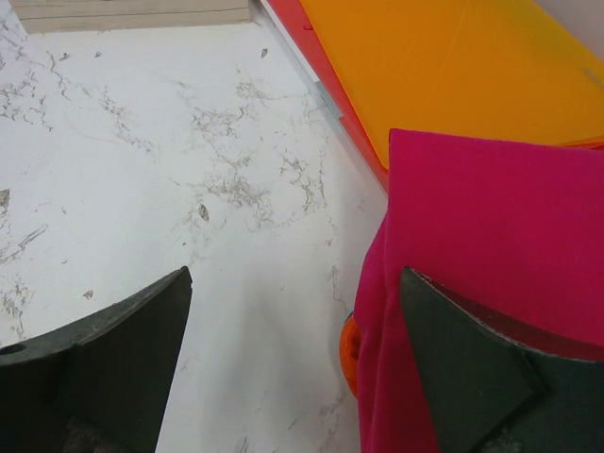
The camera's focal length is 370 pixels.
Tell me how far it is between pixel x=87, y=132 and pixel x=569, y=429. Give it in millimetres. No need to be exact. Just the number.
306
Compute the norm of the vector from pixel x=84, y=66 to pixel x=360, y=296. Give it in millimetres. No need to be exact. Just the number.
298
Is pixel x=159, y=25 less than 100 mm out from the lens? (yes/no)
no
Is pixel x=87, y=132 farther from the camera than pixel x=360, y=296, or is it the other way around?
pixel x=87, y=132
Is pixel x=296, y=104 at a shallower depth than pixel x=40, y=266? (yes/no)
no
